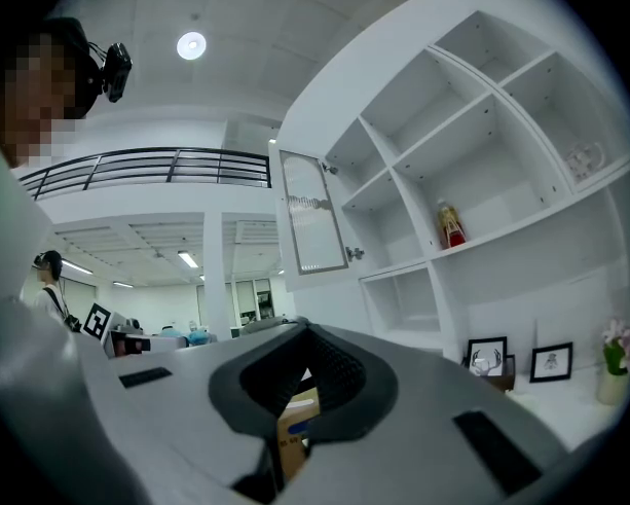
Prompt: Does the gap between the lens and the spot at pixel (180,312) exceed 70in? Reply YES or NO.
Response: YES

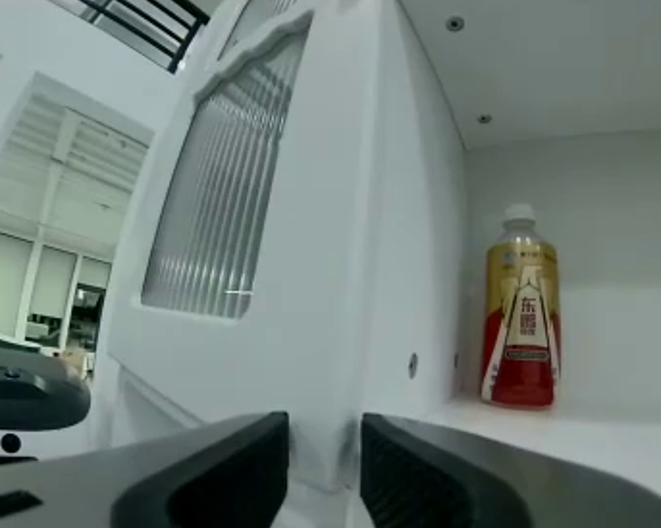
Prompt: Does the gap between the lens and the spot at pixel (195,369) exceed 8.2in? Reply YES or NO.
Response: NO

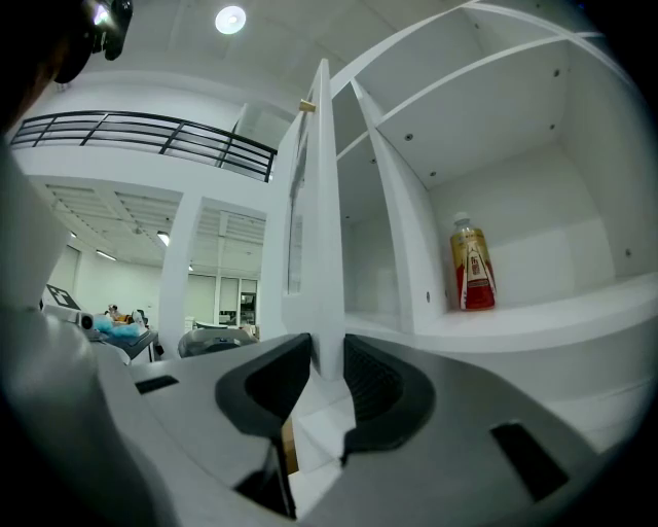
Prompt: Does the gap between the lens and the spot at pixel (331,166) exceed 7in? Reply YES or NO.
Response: NO

